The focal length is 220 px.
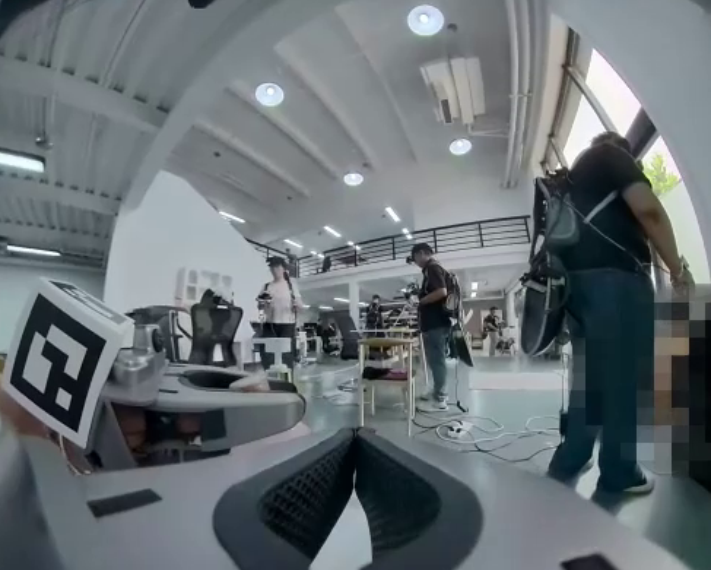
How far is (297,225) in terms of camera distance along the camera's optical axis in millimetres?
8461

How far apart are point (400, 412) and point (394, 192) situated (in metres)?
6.96

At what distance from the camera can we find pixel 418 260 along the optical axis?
2.20m

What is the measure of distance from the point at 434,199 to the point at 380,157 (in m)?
2.15

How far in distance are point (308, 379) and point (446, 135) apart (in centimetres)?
687.8

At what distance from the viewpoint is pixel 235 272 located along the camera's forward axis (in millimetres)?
4305

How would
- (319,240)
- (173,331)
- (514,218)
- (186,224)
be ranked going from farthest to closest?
(319,240)
(514,218)
(186,224)
(173,331)

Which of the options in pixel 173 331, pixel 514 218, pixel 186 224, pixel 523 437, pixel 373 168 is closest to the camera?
pixel 523 437

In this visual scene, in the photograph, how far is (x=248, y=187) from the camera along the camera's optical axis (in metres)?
7.04

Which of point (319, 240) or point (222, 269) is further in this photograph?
point (319, 240)

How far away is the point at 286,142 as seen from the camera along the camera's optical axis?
5721mm

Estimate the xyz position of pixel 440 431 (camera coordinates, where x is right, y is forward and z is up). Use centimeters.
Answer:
(62.7, 132.5, -105.8)

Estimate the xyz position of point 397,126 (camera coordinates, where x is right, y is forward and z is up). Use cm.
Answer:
(112.5, 545.1, 437.5)

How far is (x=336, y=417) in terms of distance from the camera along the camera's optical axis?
180.2 cm

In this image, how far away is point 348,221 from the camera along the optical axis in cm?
787.3

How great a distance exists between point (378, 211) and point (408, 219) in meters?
1.06

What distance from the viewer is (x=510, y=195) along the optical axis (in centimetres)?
577.2

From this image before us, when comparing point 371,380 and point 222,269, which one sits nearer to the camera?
point 371,380

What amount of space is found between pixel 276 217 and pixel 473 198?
7273 mm

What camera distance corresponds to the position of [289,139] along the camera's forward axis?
563.3 cm

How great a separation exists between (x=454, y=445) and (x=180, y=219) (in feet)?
16.22

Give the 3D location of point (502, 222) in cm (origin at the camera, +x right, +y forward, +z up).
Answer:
(430.4, 576.1, 194.2)
